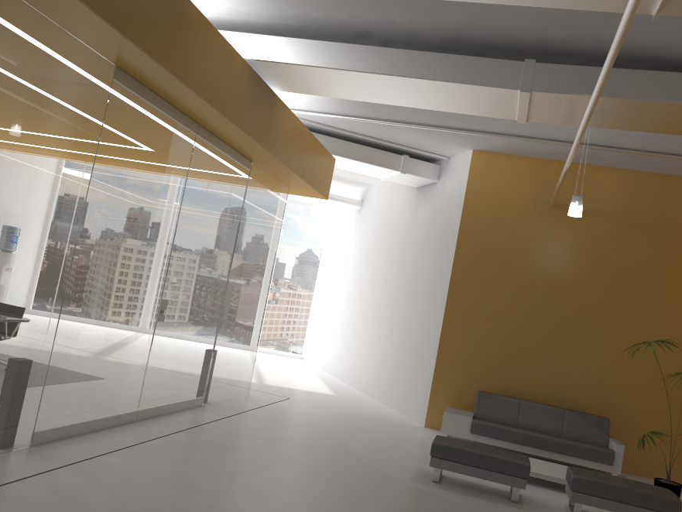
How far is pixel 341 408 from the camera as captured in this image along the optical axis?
11.1m

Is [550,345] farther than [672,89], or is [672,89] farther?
[550,345]

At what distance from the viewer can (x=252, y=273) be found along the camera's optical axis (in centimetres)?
994

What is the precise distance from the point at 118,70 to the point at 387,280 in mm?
8523

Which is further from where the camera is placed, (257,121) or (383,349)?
(383,349)

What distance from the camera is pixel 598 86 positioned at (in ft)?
18.4

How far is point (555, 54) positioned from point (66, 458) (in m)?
5.87

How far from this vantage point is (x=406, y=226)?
13.3m

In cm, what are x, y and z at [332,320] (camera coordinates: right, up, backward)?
(-21, -156, -1671)

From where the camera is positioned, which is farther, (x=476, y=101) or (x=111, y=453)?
(x=476, y=101)

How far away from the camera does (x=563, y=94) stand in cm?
664

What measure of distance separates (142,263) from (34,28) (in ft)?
8.79

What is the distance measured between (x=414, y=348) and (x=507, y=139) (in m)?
3.87

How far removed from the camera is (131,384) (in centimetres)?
711

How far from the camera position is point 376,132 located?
11243 mm

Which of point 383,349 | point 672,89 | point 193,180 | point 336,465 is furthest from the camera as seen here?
point 383,349

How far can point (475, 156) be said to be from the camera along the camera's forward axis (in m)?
11.1

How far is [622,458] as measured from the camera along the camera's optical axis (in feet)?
30.3

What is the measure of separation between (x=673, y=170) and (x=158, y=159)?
7573 mm

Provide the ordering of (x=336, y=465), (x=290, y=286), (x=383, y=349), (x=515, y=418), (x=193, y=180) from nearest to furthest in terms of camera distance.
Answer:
(x=336, y=465) < (x=193, y=180) < (x=515, y=418) < (x=383, y=349) < (x=290, y=286)

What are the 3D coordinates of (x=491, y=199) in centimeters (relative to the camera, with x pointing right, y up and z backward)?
(240, 91, -1101)

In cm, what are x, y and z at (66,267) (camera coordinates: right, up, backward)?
(-229, -10, -571)

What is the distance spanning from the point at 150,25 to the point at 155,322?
3262 millimetres
